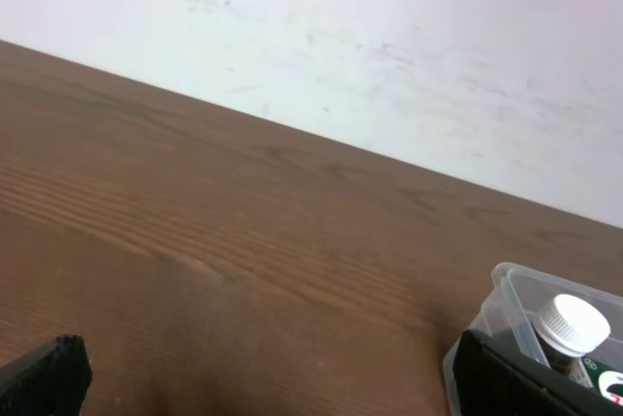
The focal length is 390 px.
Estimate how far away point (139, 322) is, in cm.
27.6
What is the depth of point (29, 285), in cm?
27.9
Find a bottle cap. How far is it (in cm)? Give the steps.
Position in the image: (571, 326)
Opposite edges: (552, 345), (591, 305)
Size in the image = √((591 - 552)² + (345 - 305)²) = 56 px
Actual size ≈ 3.3 cm
Distance from the camera = focal length · actual size / size in the image = 390 · 3.3 / 56 = 23.0 cm
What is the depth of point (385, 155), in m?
0.610
